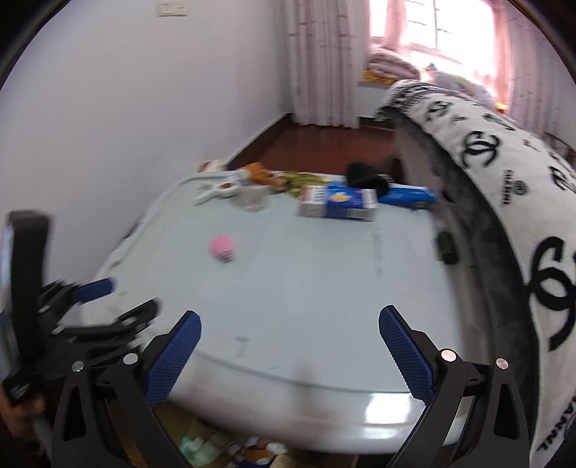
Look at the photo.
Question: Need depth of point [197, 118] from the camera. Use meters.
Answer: ~0.812 m

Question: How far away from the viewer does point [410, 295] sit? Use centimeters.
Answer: ~25.2 cm

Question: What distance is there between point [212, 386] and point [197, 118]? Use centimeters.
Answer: ~102.3 cm

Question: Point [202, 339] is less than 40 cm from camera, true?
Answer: yes

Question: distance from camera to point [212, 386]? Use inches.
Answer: ~7.7 in

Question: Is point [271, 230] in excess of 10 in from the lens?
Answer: yes

